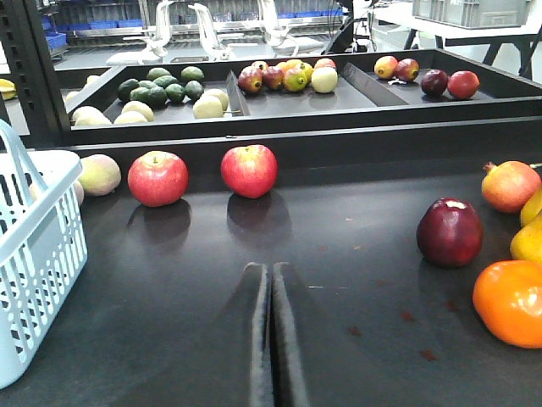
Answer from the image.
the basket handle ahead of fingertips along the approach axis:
29.3 centimetres
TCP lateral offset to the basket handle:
23.7 centimetres to the left
